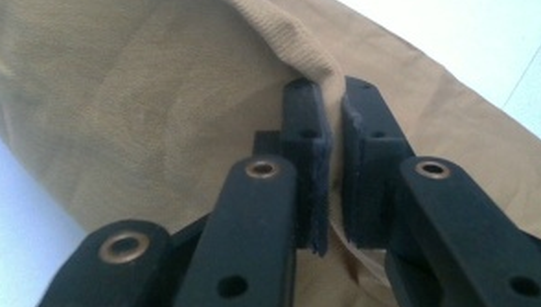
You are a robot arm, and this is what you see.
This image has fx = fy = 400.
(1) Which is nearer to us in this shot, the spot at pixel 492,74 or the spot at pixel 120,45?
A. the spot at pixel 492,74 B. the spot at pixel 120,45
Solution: B. the spot at pixel 120,45
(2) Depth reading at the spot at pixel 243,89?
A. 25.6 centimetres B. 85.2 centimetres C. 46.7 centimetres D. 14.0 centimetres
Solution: D. 14.0 centimetres
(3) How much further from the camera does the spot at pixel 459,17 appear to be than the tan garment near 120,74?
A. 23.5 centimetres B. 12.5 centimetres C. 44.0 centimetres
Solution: B. 12.5 centimetres
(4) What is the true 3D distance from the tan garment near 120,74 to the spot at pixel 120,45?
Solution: 1.2 centimetres
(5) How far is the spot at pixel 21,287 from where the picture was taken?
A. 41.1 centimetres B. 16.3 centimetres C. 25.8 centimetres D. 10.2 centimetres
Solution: B. 16.3 centimetres
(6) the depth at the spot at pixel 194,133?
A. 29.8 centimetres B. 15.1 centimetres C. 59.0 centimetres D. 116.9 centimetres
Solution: B. 15.1 centimetres
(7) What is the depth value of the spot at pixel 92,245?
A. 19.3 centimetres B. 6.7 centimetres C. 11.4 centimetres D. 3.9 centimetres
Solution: B. 6.7 centimetres
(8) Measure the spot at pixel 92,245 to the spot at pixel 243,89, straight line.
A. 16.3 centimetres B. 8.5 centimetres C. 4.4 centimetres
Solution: B. 8.5 centimetres
